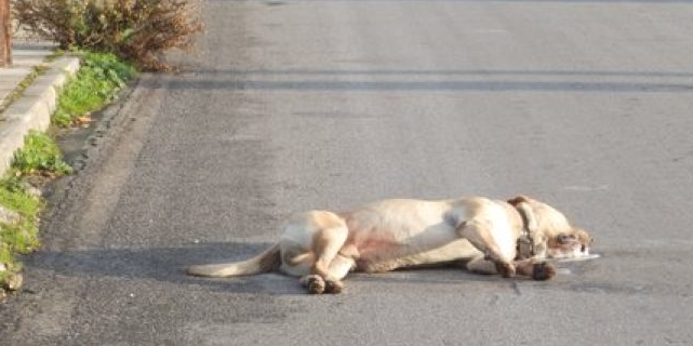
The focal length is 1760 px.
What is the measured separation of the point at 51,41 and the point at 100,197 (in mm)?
4108

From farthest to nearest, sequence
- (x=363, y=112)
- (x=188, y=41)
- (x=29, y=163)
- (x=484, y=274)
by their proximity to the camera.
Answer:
1. (x=188, y=41)
2. (x=363, y=112)
3. (x=29, y=163)
4. (x=484, y=274)

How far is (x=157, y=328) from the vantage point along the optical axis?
255 inches

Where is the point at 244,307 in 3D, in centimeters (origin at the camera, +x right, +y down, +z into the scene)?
(-39, 51, 672)

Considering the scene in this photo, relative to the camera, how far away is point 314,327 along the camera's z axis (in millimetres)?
6474

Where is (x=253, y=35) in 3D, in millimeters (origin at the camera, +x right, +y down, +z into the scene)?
(-751, -1113, 14199)

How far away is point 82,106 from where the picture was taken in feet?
35.8

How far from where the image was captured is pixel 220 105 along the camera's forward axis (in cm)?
1120

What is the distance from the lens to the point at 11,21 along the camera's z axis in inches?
472

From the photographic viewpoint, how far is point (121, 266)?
24.1 feet

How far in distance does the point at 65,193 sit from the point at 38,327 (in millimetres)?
2271

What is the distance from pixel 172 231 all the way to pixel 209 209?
46 cm

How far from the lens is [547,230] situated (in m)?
7.21

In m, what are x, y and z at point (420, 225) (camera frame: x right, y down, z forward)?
(0.30, 0.21, 7.09)

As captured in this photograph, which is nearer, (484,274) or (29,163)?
(484,274)

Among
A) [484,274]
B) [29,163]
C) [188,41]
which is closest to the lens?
[484,274]

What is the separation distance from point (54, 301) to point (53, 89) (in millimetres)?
4096

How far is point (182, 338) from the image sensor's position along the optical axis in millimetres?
6336

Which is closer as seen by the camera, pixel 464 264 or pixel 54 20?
pixel 464 264

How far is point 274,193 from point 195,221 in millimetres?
657

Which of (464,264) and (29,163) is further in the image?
(29,163)

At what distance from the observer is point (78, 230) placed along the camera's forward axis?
795cm

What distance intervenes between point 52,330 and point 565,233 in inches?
85.0
